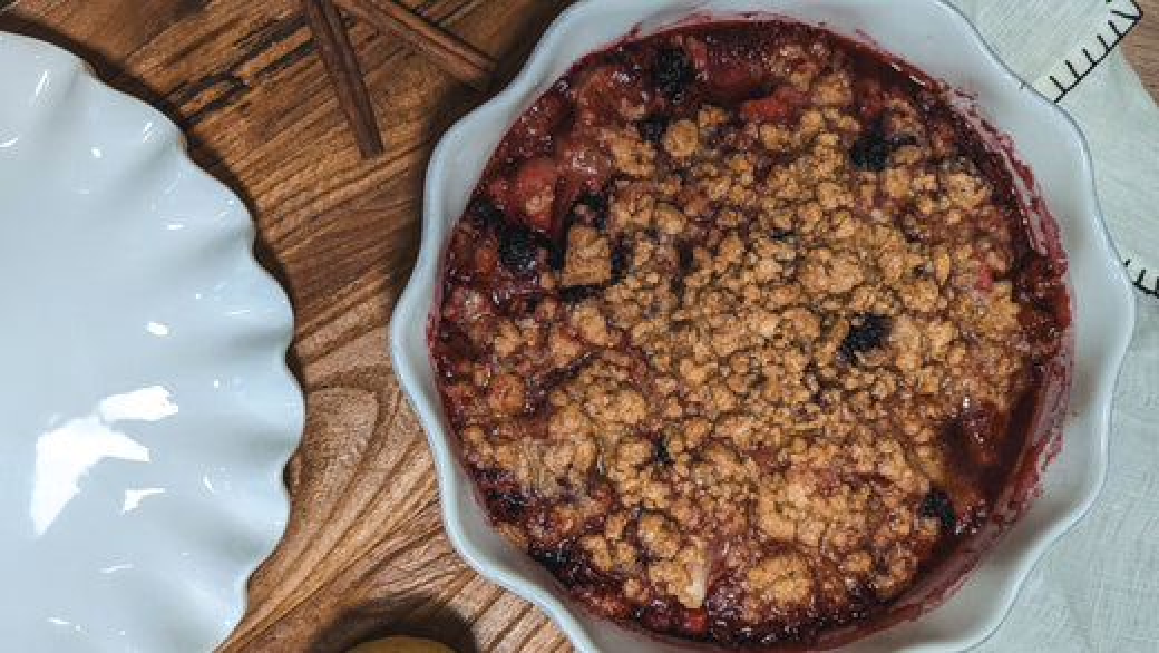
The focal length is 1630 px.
Q1. Let me know the depth of the golden crumble crust @ [743, 344].
1: 16.6 centimeters 2: 30.8 centimeters 3: 57.1 centimeters 4: 9.0 centimeters
A1. 3: 57.1 centimeters

Q2. Give the depth of the point at [825, 284] relative to the camera.
1: 56.7 centimeters 2: 104.6 centimeters
A2. 1: 56.7 centimeters

Q3. Kindly provide the distance between the point at [752, 105] and the golden crumble crust @ [743, 344].
1: 4.4 centimeters 2: 2.3 centimeters 3: 1.2 centimeters 4: 8.3 centimeters
A3. 4: 8.3 centimeters

Q4. Is the point at [1062, 444] less than 90 centimeters out from the lens?
1: No 2: Yes
A4. 2: Yes

